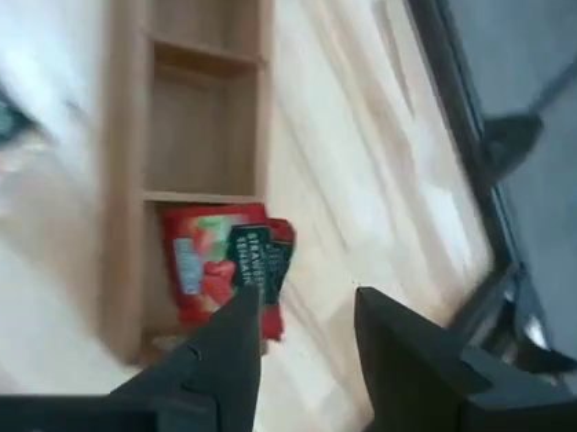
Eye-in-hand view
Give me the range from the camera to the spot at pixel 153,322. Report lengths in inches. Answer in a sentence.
The image puts the spot at pixel 153,322 at a depth of 8.7 in.
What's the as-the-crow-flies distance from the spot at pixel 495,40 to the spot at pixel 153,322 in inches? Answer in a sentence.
Going straight from the spot at pixel 495,40 to the spot at pixel 153,322 covers 89.6 in.
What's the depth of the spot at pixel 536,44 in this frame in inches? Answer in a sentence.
The scene depth at the spot at pixel 536,44 is 91.1 in.
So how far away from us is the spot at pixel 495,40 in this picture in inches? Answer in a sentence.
The distance from the camera to the spot at pixel 495,40 is 81.9 in.
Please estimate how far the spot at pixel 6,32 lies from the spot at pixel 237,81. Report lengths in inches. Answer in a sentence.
The 3D distance between the spot at pixel 6,32 and the spot at pixel 237,81 comes to 4.7 in.
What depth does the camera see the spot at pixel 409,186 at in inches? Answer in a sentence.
From where the picture was taken, the spot at pixel 409,186 is about 16.0 in away.
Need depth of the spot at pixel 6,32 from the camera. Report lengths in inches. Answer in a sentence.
The camera sees the spot at pixel 6,32 at a depth of 8.4 in.
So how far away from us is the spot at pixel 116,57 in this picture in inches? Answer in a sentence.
The spot at pixel 116,57 has a depth from the camera of 9.4 in.
